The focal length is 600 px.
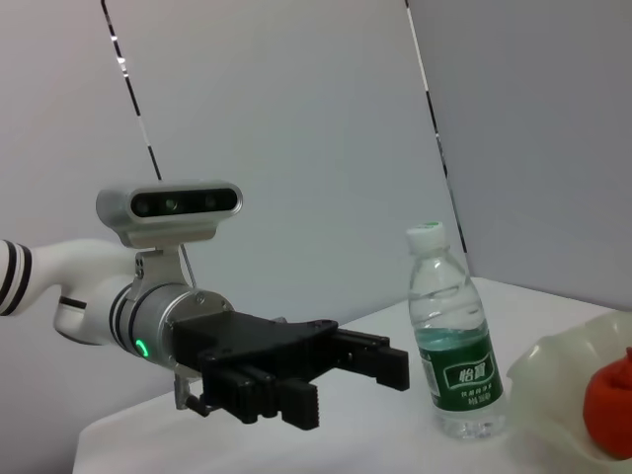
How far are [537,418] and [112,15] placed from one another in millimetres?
681

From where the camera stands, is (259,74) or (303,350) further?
(259,74)

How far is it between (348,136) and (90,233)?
1.235 feet

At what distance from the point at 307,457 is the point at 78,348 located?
1.325 ft

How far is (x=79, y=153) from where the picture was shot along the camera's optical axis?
773 mm

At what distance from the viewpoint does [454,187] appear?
0.901 metres

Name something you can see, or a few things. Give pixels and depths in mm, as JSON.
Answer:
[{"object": "bottle", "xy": [453, 341], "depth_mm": 475}, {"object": "fruit plate", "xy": [563, 386], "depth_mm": 483}, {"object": "orange", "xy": [611, 400], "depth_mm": 410}]

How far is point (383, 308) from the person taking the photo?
0.913 metres

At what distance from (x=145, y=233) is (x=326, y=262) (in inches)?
19.94

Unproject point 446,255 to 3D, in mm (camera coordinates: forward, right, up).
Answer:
(482, 100, -13)

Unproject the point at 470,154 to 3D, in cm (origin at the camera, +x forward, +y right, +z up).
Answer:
(83.6, 20.6, 11.7)

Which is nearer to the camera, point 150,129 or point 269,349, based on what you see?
point 269,349

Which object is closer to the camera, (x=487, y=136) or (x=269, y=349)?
(x=269, y=349)

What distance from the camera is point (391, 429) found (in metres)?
0.549

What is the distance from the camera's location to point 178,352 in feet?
1.210

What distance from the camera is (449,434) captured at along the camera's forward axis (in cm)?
50.7

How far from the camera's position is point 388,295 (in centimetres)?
91.2

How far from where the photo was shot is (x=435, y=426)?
1.751 feet
